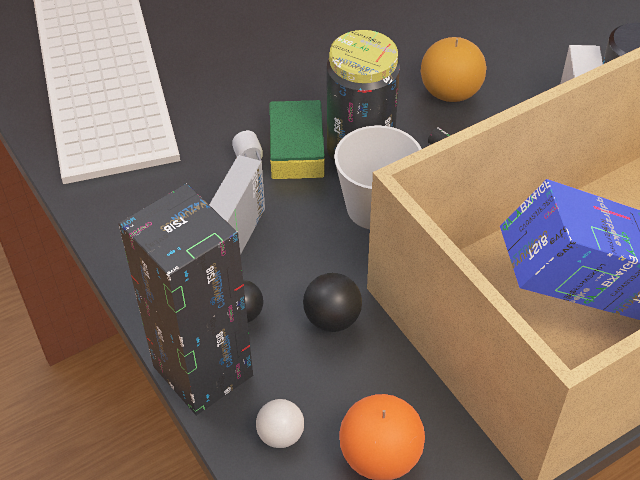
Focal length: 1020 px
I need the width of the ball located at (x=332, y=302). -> 5.5 cm
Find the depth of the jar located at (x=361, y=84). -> 102.6 cm
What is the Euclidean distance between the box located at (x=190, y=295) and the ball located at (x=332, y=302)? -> 18.4 cm
